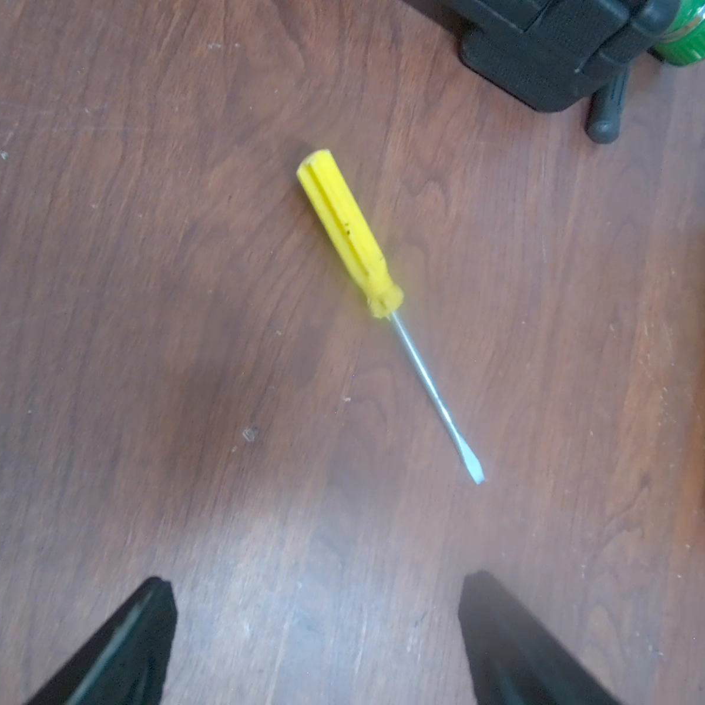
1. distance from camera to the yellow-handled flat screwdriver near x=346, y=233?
The camera is 6.5 inches from the yellow-handled flat screwdriver near x=346, y=233.
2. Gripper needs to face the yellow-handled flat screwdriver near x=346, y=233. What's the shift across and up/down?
Go 0.4 inches right and 2.3 inches up.
